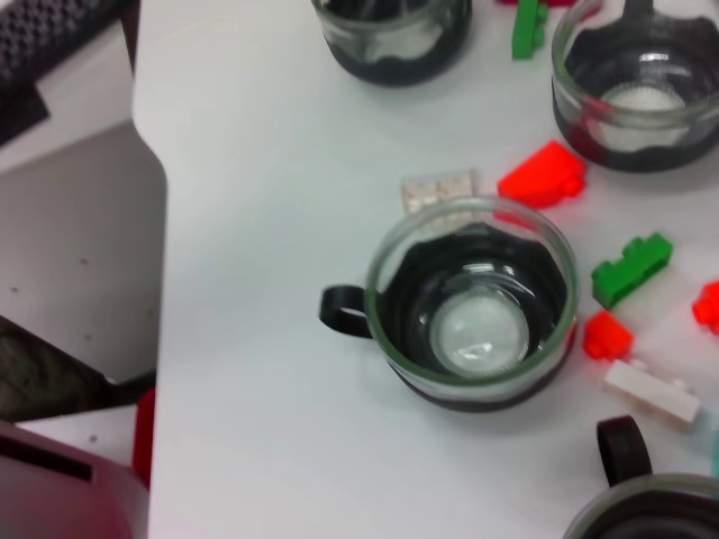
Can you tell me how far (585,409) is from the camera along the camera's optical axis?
0.851 feet

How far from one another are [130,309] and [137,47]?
627 mm

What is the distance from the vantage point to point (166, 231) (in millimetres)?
347

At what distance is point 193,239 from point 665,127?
0.217 m

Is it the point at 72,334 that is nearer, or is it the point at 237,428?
the point at 237,428

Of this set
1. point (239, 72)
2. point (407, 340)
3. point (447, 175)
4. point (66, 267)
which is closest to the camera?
point (407, 340)

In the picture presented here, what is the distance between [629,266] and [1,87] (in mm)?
697

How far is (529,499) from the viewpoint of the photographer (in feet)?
0.822

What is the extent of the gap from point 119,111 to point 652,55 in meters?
0.560

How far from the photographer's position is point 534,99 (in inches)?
12.87

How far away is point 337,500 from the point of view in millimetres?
267

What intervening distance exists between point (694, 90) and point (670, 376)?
0.122 meters

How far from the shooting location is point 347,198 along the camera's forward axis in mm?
328

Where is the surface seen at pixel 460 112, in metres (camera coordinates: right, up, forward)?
(0.046, 0.078, 0.334)

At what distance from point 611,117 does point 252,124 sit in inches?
7.39

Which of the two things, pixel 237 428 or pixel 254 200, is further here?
pixel 254 200

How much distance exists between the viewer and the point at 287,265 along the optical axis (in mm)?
319

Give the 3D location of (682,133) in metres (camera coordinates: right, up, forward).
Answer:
(0.116, 0.051, 0.253)

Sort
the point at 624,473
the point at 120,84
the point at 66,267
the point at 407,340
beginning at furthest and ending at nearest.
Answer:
the point at 66,267 > the point at 120,84 > the point at 407,340 > the point at 624,473

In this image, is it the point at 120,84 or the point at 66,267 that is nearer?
the point at 120,84

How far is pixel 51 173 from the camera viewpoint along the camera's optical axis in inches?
28.91

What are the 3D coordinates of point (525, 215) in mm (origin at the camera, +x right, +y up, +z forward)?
(58, 21, 251)

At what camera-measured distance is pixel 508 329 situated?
279 millimetres
